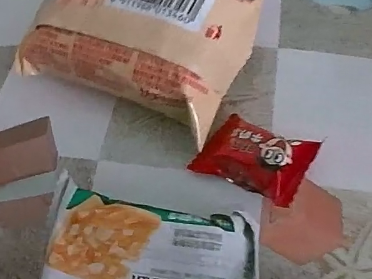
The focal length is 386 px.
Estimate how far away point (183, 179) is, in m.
0.144
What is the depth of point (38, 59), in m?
0.156
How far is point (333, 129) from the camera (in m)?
0.140
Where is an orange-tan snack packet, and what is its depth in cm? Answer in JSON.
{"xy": [142, 47], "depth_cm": 12.7}
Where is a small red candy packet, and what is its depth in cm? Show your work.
Location: (253, 157)
Endpoints: (241, 187), (265, 129)
Span in the image = √((265 - 241)² + (187 - 129)²) = 63 px
Real span ≈ 2.2 cm
Distance = focal length × real span / span in the image = 386 × 2.2 / 63 = 13.5 cm
